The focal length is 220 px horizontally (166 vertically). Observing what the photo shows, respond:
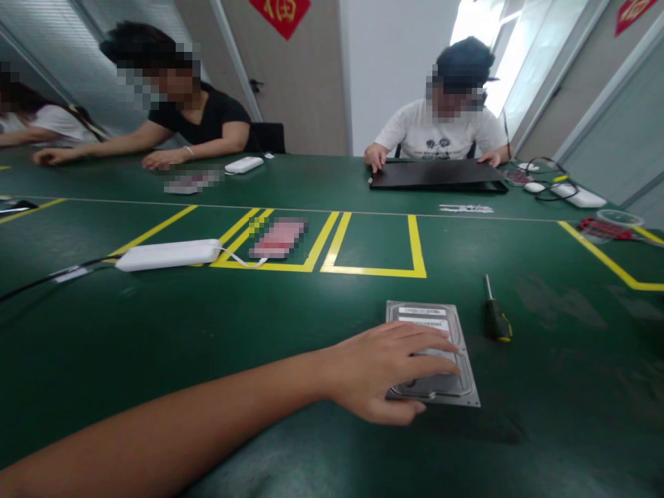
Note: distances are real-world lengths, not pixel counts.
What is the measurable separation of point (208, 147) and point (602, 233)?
138.7cm

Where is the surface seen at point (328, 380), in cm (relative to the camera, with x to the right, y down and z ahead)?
(-0.2, 17.0, 21.1)

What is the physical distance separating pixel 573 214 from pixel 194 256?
3.019 feet

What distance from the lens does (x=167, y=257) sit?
470mm

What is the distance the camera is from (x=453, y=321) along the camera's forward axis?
26.8 cm

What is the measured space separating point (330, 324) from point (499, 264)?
343 millimetres

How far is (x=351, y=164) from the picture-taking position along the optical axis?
0.98m

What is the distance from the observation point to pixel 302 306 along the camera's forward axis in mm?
356

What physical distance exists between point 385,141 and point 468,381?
117.1 cm

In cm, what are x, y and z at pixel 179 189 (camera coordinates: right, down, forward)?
(-46.2, -24.7, 78.5)

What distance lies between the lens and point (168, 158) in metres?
0.96

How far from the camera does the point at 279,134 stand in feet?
4.70

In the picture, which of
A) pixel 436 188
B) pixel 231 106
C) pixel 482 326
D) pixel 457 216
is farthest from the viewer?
pixel 231 106

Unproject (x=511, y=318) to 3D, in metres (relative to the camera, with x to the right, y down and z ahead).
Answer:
(0.267, 0.138, 0.279)

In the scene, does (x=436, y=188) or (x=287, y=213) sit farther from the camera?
(x=436, y=188)

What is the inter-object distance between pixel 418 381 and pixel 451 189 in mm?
702

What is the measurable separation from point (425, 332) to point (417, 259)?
0.21 metres

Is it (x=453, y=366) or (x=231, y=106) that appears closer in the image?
(x=453, y=366)

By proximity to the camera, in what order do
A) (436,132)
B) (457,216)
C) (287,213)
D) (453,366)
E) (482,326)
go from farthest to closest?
(436,132) → (287,213) → (457,216) → (482,326) → (453,366)

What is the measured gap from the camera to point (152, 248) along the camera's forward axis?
48.2 cm

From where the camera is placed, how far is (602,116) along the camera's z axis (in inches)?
66.48

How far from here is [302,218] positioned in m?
0.60

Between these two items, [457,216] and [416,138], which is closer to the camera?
[457,216]
